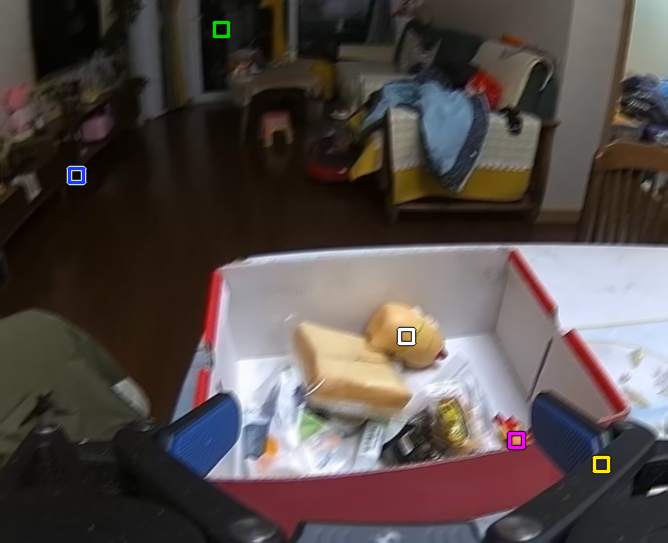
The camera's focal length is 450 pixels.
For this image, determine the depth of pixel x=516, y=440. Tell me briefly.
Close to 326 millimetres.
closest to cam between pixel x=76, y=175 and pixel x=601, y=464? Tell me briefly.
Pixel x=601, y=464 is in front.
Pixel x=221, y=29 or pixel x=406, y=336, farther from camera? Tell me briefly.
I think pixel x=221, y=29.
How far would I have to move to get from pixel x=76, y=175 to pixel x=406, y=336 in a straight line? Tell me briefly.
Best guess: 3383 millimetres.
